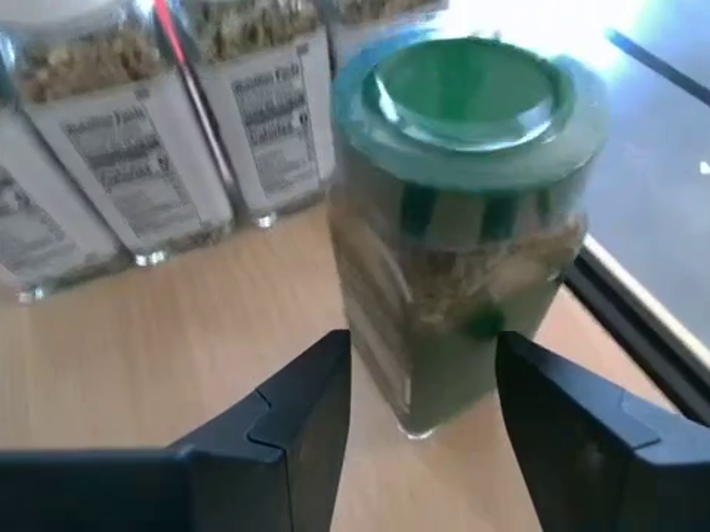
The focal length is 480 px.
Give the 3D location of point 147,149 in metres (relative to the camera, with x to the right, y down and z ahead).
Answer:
(-0.065, -0.036, 0.154)

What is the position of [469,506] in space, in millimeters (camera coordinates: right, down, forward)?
(33, 70, 137)

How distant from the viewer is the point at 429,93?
0.271 ft

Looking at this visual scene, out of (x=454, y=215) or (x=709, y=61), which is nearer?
(x=454, y=215)

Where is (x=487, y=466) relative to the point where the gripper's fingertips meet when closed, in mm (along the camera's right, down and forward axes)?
(23, 42, 34)

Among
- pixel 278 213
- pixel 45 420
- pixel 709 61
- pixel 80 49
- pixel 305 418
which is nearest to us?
pixel 305 418

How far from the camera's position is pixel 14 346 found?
0.18 meters

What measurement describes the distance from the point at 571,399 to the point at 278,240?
145mm

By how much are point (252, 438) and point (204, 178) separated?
0.13 metres

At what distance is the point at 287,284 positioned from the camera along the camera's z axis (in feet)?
0.61

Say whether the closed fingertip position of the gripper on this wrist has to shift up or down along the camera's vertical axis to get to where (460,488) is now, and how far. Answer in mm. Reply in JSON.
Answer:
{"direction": "down", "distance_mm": 47}

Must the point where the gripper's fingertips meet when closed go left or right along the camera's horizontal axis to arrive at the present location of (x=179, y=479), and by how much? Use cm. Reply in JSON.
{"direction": "left", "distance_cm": 2.9}

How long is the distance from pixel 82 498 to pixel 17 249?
16.0 cm

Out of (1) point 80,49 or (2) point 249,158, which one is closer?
(1) point 80,49

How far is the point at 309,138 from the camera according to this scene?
0.17 meters

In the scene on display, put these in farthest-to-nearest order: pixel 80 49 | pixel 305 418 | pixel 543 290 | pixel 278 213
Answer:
pixel 278 213 → pixel 80 49 → pixel 543 290 → pixel 305 418

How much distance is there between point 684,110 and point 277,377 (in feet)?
6.03

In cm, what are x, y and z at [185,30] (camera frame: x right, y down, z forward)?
(-4.7, -6.6, 13.6)

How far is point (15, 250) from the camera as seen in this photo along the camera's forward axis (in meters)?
0.17

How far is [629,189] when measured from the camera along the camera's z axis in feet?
4.26

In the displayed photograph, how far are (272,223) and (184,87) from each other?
0.07 metres

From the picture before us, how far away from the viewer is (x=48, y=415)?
16.3cm

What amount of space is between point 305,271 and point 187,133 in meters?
0.07

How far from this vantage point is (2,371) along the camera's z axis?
0.17 metres

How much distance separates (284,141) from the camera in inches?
6.75

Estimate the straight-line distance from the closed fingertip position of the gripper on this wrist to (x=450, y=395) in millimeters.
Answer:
25

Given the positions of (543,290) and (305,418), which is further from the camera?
(543,290)
